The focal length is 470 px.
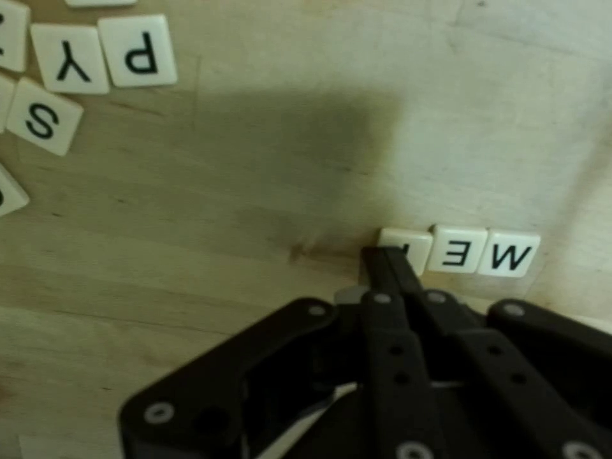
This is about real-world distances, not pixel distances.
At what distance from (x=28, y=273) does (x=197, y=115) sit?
0.098 metres

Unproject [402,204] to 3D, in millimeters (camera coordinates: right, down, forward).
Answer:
(34, -9, 163)

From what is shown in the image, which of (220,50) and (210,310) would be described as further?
(210,310)

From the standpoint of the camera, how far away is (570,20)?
0.427 ft

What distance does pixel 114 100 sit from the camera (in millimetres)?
142

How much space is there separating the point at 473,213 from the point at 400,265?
0.120 feet

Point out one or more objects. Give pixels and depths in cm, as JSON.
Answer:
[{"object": "loose letter tiles", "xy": [43, 118], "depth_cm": 14.1}]

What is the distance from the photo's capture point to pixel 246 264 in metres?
0.178

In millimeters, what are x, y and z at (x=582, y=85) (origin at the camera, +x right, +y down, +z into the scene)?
(82, -42, 140)

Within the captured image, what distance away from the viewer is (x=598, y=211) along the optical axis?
16.5 cm

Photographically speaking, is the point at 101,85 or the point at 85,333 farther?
the point at 85,333

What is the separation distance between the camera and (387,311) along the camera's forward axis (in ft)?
0.396

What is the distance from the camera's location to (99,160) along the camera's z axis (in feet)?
0.504

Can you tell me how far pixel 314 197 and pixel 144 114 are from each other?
6.1cm

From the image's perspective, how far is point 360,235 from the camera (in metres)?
0.171

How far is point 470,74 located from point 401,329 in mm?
79

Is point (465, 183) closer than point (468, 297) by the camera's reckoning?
Yes

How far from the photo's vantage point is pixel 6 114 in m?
0.140
